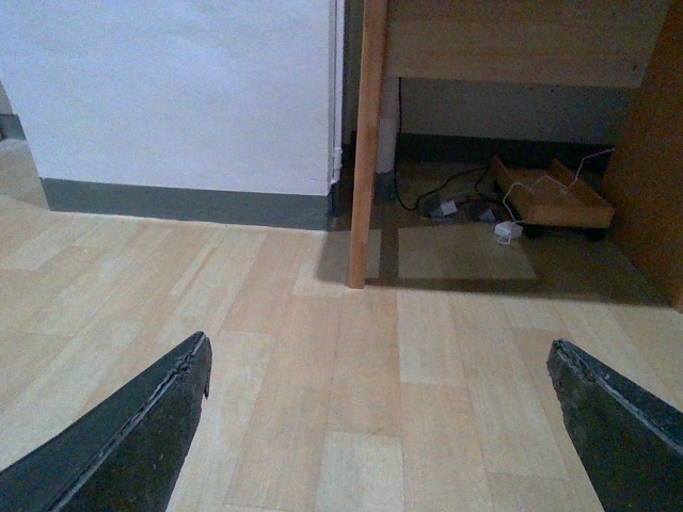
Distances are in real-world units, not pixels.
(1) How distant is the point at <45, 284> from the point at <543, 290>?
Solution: 1182 millimeters
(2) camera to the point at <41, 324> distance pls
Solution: 871 millimeters
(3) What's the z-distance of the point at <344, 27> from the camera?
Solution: 953 millimeters
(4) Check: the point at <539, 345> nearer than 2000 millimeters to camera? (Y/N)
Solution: Y
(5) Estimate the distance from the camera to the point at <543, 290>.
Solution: 1035 millimeters
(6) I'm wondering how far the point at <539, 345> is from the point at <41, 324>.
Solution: 1026 millimeters
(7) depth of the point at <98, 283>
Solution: 991 millimeters
